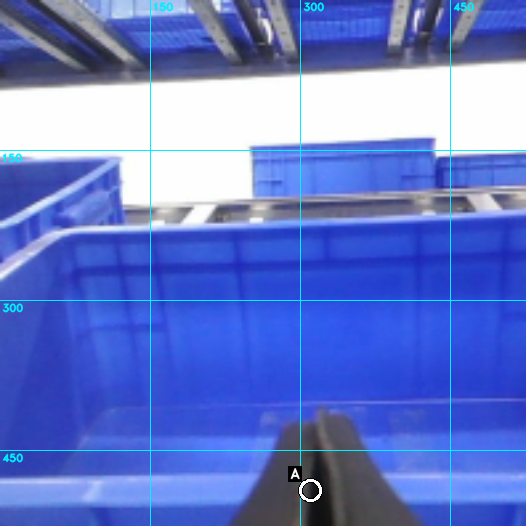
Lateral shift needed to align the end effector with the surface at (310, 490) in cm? For the surface at (310, 490): 0.2 cm left.
